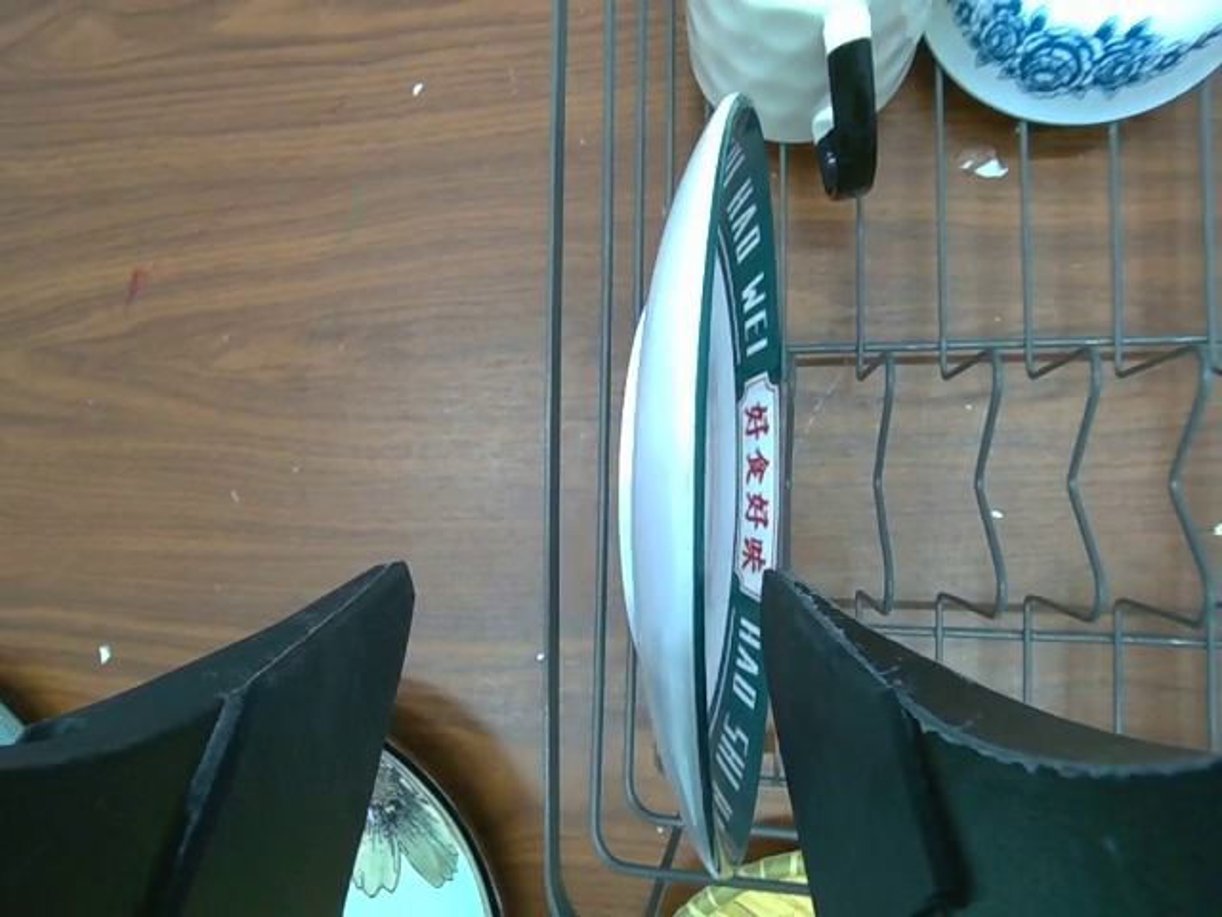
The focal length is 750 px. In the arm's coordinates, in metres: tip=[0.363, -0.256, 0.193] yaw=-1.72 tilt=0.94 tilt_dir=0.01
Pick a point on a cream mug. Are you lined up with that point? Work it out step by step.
Cream mug: pixel (816, 65)
Where the gripper would land if lowered straight down: (683, 554)
Error right in the image: about 0.054 m
Error up in the image: about 0.163 m
Image right, in the arm's axes = (cos(yaw), sin(yaw)) = (cos(-1.72), sin(-1.72)) = (-0.149, -0.989)
Image up, in the arm's axes = (-sin(yaw), cos(yaw)) = (0.989, -0.149)
Move = error right * image right + error up * image up = 0.054 * (-0.149, -0.989) + 0.163 * (0.989, -0.149) = (0.153, -0.078) m
Target = tip + move = (0.363, -0.256) + (0.153, -0.078) = (0.516, -0.334) m
Length of the move = sqrt(0.153^2 + (-0.078)^2) = 0.172 m
Lined up (within 0.02 m)? 0.172 >= 0.02, so no
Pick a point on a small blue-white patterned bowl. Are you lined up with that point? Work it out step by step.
Small blue-white patterned bowl: pixel (1051, 62)
Where the gripper would land if lowered straight down: (683, 554)
Error right in the image: about 0.133 m
Error up in the image: about 0.170 m
Image right, in the arm's axes = (cos(yaw), sin(yaw)) = (cos(-1.72), sin(-1.72)) = (-0.149, -0.989)
Image up, in the arm's axes = (-sin(yaw), cos(yaw)) = (0.989, -0.149)
Move = error right * image right + error up * image up = 0.133 * (-0.149, -0.989) + 0.170 * (0.989, -0.149) = (0.148, -0.157) m
Target = tip + move = (0.363, -0.256) + (0.148, -0.157) = (0.511, -0.413) m
Length of the move = sqrt(0.148^2 + (-0.157)^2) = 0.216 m
Lined up (within 0.02 m)? 0.216 >= 0.02, so no
